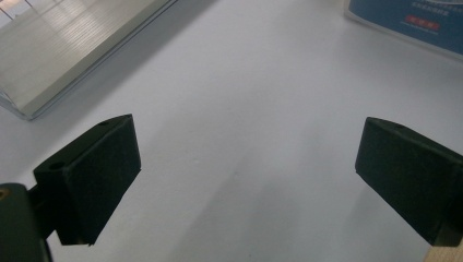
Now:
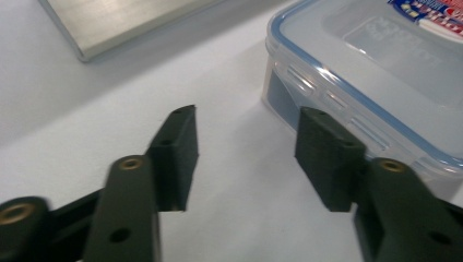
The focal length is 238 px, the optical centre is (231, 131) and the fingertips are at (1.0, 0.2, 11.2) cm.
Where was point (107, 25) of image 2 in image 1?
[42, 76]
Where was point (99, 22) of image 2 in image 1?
[34, 75]
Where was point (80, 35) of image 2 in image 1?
[18, 94]
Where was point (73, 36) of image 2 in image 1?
[11, 97]
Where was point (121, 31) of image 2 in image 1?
[60, 74]
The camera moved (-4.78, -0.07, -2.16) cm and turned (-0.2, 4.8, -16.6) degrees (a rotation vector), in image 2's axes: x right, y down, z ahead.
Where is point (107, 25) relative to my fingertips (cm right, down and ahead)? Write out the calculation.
In image 1: (42, 76)
Lens distortion: small
Without the rotation = (42, 76) rotated by (0.2, -4.8, 16.6) degrees = (33, 13)
Disparity in x = 33 - 107 = -74 px
Pixels from centre = 33 - 231 = -198 px
Depth = (focal length * move right - pixels from centre * move ahead) / disparity = (238 * (-4.78) - (-198) * (-2.16)) / (-74) = (-1137.64 - 427.68) / (-74) = -1565.32 / (-74) = 21.2 cm
Right of the camera ≈ -11.2 cm
Down from the camera ≈ -9.5 cm
Offset = (right, down, depth) - fingertips = (-11.2, -9.5, 21.2) - (1.0, 0.2, 11.2) = (-12.2, -9.7, 10.0) cm
Between the fingers? no
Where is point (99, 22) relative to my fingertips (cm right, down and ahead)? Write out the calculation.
In image 1: (34, 75)
Lens distortion: small
Without the rotation = (34, 75) rotated by (0.2, -4.8, 16.6) degrees = (25, 9)
Disparity in x = 25 - 99 = -74 px
Pixels from centre = 25 - 231 = -206 px
Depth = (focal length * move right - pixels from centre * move ahead) / disparity = (238 * (-4.78) - (-206) * (-2.16)) / (-74) = (-1137.64 - 444.96) / (-74) = -1582.6 / (-74) = 21.4 cm
Right of the camera ≈ -12.0 cm
Down from the camera ≈ -9.9 cm
Offset = (right, down, depth) - fingertips = (-12.0, -9.9, 21.4) - (1.0, 0.2, 11.2) = (-13.0, -10.1, 10.2) cm
Between the fingers? no
